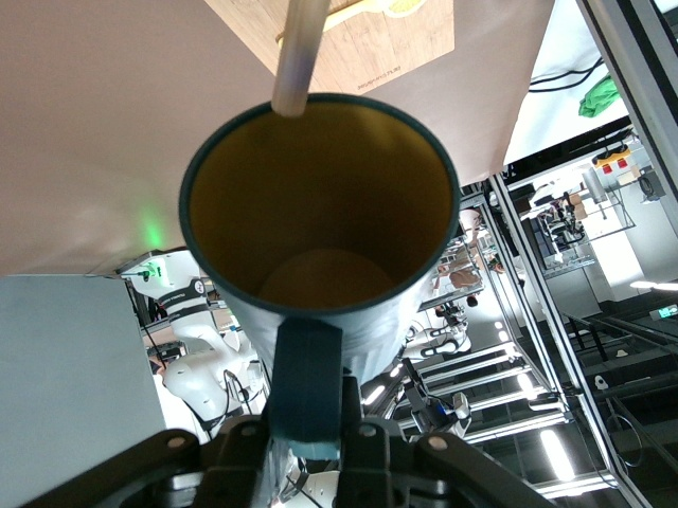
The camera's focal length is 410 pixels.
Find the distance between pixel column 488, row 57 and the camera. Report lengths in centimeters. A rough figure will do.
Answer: 70 centimeters
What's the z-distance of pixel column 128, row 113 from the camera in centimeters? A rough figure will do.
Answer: 52 centimeters
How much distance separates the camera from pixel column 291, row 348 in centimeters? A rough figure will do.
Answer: 11 centimeters
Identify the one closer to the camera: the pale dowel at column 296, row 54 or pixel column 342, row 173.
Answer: the pale dowel at column 296, row 54
